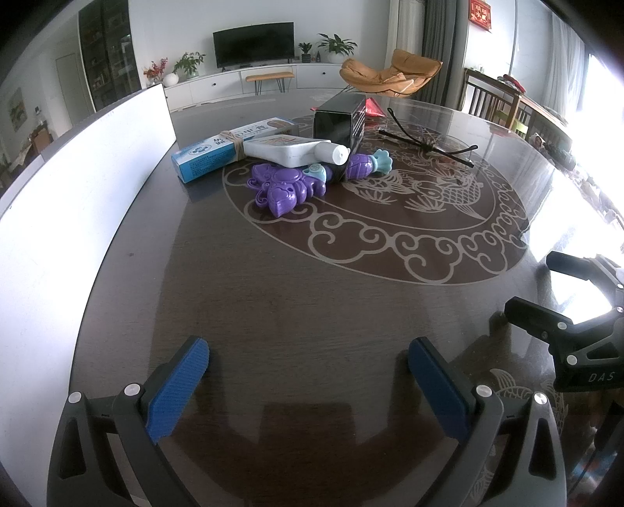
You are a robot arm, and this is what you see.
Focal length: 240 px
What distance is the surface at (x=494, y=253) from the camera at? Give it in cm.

16.5 cm, roughly.

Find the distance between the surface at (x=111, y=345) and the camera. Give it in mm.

I'd say 118 mm.

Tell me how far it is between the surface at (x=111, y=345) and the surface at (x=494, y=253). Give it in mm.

Somewhere around 306 mm.

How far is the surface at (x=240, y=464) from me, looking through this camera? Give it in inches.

It's about 3.4 in away.

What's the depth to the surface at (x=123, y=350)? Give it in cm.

It's roughly 11.7 cm from the lens.

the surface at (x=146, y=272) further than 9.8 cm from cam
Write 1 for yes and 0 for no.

1

